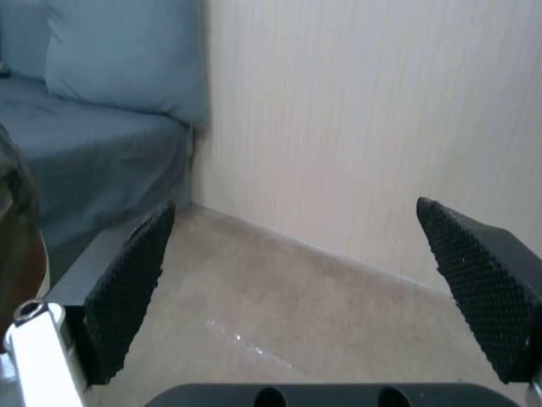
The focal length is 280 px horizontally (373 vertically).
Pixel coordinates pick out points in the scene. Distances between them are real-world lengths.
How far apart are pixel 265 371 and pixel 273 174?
1.750 ft

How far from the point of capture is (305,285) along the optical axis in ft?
2.754

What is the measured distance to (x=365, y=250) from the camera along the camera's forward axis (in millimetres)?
933

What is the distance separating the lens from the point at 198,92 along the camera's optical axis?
0.965 metres

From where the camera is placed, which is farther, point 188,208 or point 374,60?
point 188,208

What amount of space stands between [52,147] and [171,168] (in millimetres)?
367

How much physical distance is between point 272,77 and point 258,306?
0.543 metres

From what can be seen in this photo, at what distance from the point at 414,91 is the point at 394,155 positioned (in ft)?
0.464

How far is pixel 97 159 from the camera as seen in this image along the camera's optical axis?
2.335ft

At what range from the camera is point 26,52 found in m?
1.176

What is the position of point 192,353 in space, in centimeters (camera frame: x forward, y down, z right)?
(60.7, 24.9, -17.6)

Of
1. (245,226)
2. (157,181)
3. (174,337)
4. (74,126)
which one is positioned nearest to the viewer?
(174,337)

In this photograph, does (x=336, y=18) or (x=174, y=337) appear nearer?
(x=174, y=337)

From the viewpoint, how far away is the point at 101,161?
71.9 cm

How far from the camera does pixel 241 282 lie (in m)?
0.816

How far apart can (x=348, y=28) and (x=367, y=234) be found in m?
0.478

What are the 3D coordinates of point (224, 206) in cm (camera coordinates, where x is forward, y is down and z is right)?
(112.1, 1.2, -19.5)

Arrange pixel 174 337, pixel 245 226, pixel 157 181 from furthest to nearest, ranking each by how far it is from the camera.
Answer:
pixel 245 226 > pixel 157 181 > pixel 174 337

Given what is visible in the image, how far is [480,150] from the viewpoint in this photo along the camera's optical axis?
2.408 feet

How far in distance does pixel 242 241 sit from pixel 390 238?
0.498m

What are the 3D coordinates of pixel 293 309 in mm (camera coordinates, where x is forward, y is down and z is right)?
(749, 217, 56)

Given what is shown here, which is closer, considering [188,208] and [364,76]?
[364,76]

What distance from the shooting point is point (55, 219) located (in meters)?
0.636
